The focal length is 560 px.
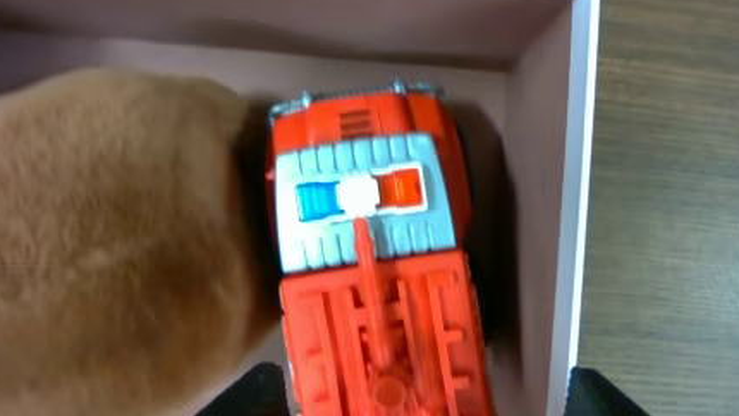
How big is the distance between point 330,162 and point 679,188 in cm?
13.7

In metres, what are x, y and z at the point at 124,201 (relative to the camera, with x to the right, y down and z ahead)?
(-0.051, -0.001, 0.123)

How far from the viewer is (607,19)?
19.5 cm

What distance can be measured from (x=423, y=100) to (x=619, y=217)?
3.75 inches

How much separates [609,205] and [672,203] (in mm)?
24

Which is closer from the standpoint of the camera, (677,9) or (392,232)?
(392,232)

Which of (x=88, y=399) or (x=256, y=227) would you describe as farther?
(x=256, y=227)

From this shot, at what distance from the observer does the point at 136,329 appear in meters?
0.120

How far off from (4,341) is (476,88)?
0.489 ft

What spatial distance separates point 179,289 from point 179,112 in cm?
4.1

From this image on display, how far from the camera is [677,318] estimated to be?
0.643 feet

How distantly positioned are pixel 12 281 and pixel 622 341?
0.185 metres

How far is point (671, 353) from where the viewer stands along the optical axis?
7.73 inches

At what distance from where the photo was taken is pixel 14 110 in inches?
4.95

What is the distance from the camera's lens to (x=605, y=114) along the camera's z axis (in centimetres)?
19.6

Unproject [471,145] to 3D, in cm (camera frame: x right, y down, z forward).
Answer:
(3.7, -2.2, 19.5)

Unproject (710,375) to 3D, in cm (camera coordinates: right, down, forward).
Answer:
(12.6, 6.2, 19.6)

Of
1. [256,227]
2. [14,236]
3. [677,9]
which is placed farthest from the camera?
[677,9]

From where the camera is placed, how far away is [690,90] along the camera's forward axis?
0.635ft

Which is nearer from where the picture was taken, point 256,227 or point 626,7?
point 256,227

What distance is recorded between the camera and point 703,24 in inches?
7.59

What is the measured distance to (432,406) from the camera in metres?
0.130

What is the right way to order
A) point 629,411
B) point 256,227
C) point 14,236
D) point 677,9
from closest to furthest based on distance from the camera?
point 629,411 → point 14,236 → point 256,227 → point 677,9
